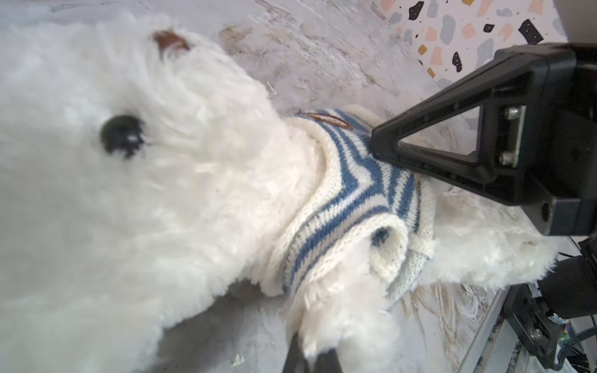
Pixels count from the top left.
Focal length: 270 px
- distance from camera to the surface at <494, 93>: 0.12 meters
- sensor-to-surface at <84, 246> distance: 0.08 meters
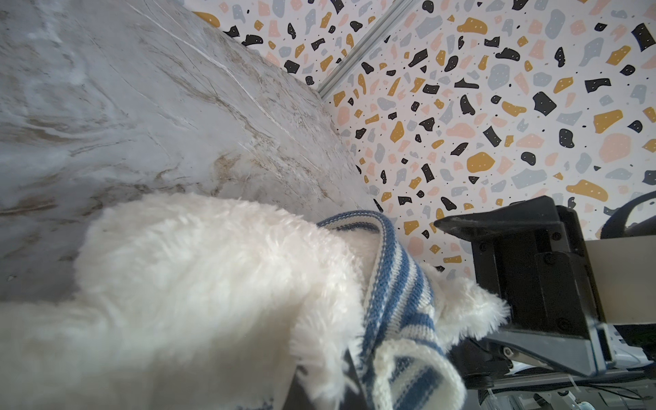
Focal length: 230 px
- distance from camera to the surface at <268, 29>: 0.57 meters
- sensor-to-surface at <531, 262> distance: 0.18 meters
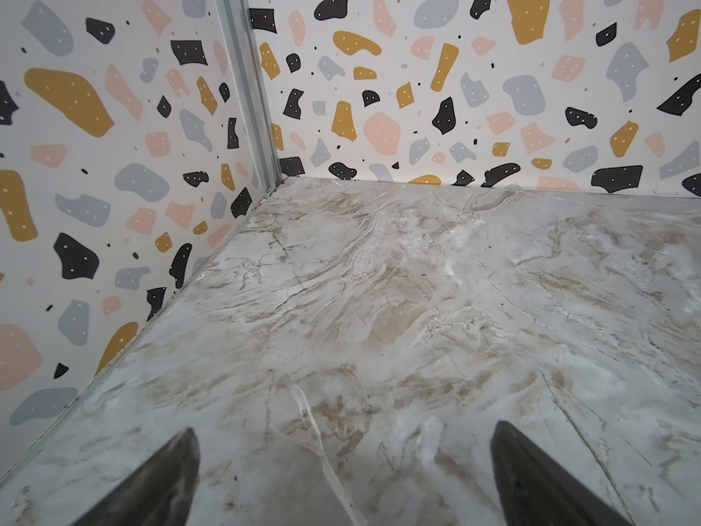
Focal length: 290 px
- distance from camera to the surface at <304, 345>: 0.24 meters
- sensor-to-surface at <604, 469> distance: 0.17 meters
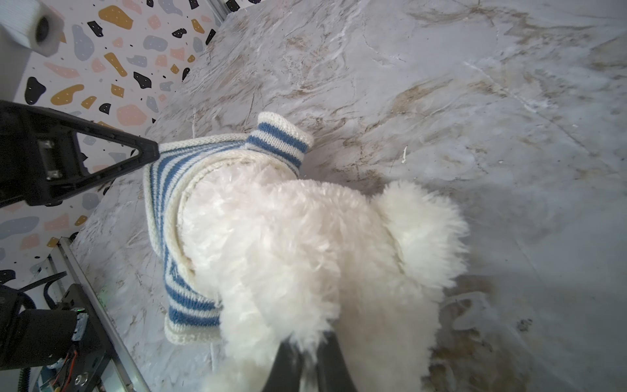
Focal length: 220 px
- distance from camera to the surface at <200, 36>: 0.67 meters
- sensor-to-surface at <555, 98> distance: 0.18 meters
